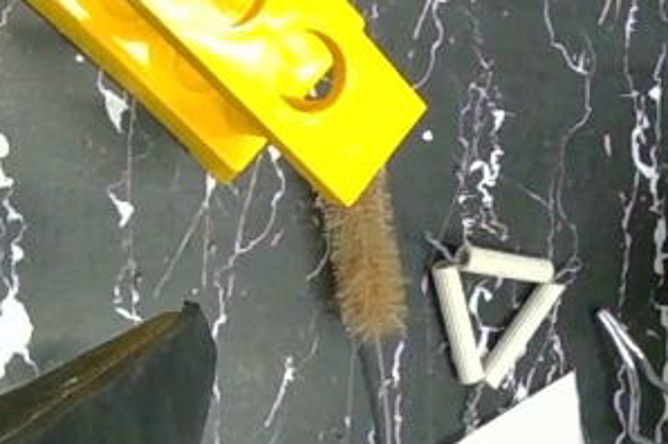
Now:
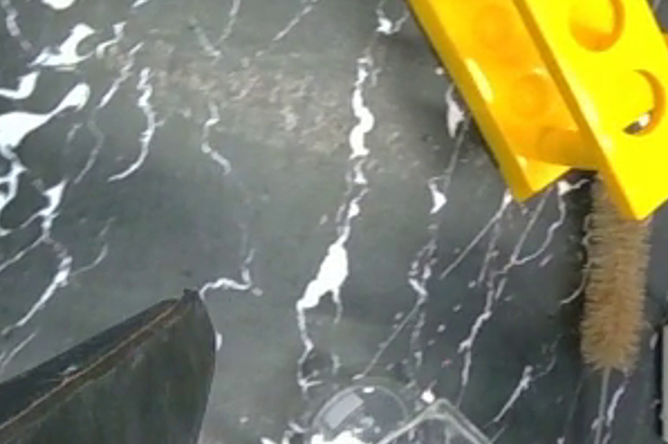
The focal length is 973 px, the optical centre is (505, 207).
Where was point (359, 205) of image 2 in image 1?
[23, 245]
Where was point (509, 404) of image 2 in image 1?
[278, 404]
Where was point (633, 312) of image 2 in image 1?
[389, 271]
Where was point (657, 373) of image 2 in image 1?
[438, 316]
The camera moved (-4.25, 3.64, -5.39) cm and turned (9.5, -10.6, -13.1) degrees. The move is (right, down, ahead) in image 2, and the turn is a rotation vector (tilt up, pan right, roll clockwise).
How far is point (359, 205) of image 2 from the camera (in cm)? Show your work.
Same point in image 1: (23, 245)
Lens distortion: small
Corrected for the turn = (23, 245) rotated by (-9.5, 10.6, 13.1) degrees = (211, 315)
Disparity in x = 211 − 359 = -148 px
Pixels from centre = 211 − 505 = -294 px
Depth = (focal length × move right − pixels from centre × move ahead) ÷ disparity = (973 × (-4.25) − (-294) × (-5.39)) ÷ (-148) = (-4135.25 − 1584.66) ÷ (-148) = -5719.91 ÷ (-148) = 38.6 cm
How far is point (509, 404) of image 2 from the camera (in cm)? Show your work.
Same point in image 1: (278, 404)
Lens distortion: small
Corrected for the turn = (278, 404) rotated by (-9.5, 10.6, 13.1) degrees = (398, 531)
Disparity in y = 531 − 404 = 127 px
Pixels from centre = 531 − 207 = 324 px
Depth = (focal length × move down − pixels from centre × move ahead) ÷ disparity = (973 × 3.64 − 324 × (-5.39)) ÷ 127 = (3541.72 − (-1746.36)) ÷ 127 = 5288.08 ÷ 127 = 41.6 cm
